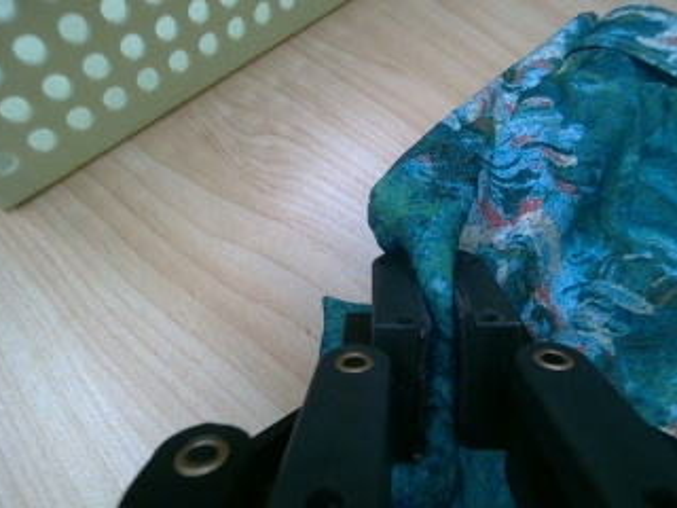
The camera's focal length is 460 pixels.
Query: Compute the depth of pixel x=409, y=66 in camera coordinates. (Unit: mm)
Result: 225 mm
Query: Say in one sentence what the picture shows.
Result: A black robotic gripper is pinching a blue-green patterned cloth above a light wood-grain surface, with part of a perforated, olive-coloured object at the top left.
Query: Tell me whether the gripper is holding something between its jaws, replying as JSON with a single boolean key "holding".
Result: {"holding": true}
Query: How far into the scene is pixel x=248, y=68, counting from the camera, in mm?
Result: 225 mm
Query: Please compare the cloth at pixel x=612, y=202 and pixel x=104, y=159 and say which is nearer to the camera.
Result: the cloth at pixel x=612, y=202
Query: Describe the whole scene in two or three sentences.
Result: A black gripper with brass-coloured round fittings reaches in from the bottom and holds a fold of fabric between its jaws. The fabric is mostly teal and blue, with white and reddish swirling marks, and spreads out to the right. Beneath it is a pale wood-grain surface, and an olive-coloured panel with rows of round holes stands at the top left.
